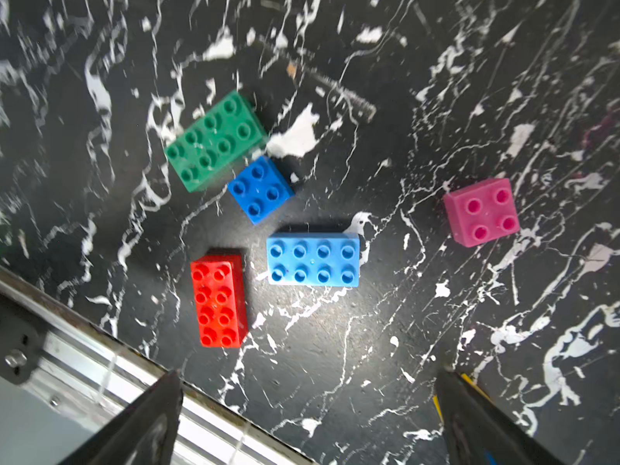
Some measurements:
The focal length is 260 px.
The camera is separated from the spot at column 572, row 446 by 20 cm.
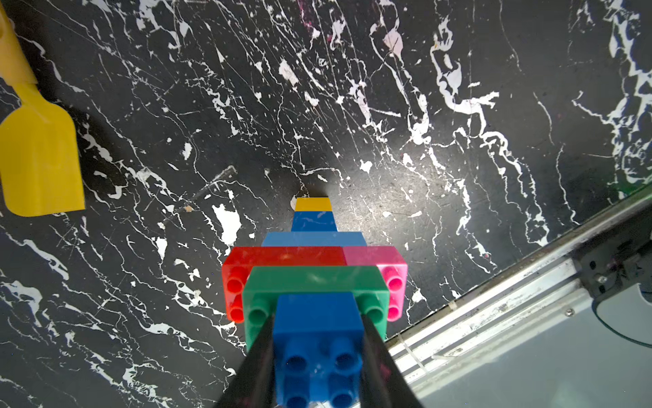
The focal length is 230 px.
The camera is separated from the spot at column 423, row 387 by 29 cm.
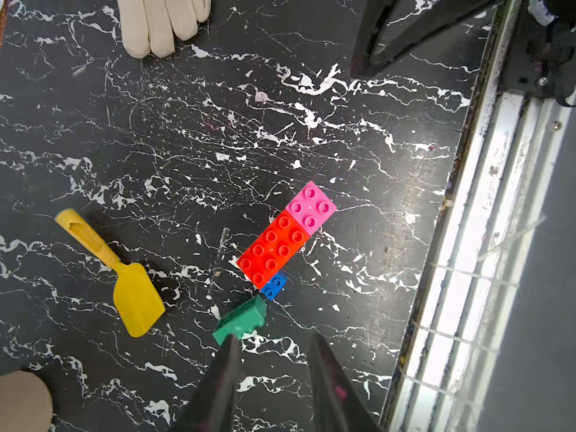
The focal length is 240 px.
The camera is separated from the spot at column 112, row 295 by 35 cm.
